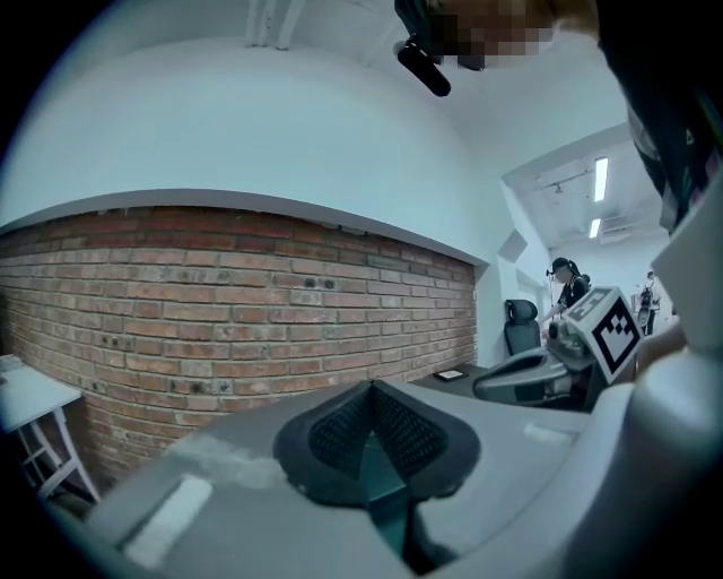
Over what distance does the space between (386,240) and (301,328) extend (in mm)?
516

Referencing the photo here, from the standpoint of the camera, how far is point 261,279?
1.628ft

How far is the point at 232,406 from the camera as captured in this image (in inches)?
15.54

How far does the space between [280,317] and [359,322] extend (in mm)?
285

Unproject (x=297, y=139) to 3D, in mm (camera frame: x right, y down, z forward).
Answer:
(-228, -523, 453)

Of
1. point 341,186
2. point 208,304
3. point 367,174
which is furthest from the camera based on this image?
point 367,174

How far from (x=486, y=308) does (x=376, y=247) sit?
0.86 meters

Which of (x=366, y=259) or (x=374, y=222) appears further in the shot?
(x=366, y=259)

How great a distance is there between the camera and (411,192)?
0.67m

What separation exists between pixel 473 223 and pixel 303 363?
1.19 m

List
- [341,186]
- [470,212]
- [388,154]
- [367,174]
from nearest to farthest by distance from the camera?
[341,186]
[367,174]
[388,154]
[470,212]

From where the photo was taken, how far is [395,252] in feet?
2.51

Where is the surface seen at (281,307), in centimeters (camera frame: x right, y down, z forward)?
(-26.4, 5.3, 51.7)

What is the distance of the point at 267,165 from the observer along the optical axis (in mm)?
405

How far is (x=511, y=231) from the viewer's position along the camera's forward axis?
2.753ft

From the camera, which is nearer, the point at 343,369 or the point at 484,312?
the point at 343,369

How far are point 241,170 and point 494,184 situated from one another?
146.4 centimetres

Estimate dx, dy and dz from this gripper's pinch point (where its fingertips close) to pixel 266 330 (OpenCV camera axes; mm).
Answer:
(-315, 73, 376)

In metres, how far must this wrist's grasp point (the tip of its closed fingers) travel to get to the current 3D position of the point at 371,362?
0.58

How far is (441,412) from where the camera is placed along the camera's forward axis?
6.3 centimetres

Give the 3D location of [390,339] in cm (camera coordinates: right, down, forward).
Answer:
(11.2, 20.8, 69.6)

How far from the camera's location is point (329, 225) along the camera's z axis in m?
0.62

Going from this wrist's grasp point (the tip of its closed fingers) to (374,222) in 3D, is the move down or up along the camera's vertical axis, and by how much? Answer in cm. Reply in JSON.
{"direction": "up", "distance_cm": 29.7}

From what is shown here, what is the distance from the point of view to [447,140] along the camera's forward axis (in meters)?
0.98

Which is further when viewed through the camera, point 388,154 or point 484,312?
point 484,312

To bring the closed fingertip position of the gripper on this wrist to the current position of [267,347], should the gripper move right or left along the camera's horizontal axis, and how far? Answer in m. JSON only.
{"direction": "left", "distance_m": 0.312}

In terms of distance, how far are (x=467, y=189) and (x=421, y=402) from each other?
133.5 cm
